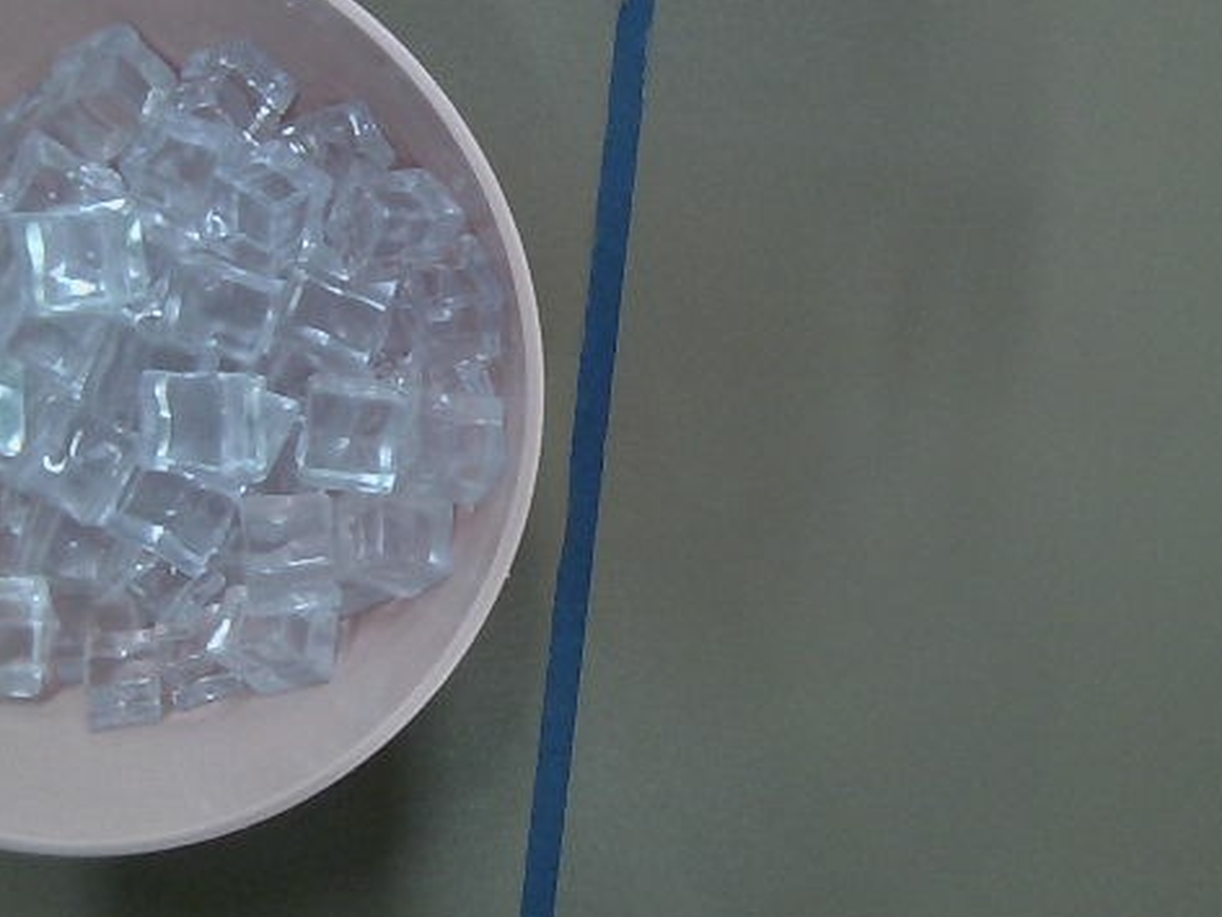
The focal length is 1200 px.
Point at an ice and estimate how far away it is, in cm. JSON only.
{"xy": [1, 635], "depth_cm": 30.2}
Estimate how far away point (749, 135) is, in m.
0.341
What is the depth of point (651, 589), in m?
0.352
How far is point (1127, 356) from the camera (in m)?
0.345
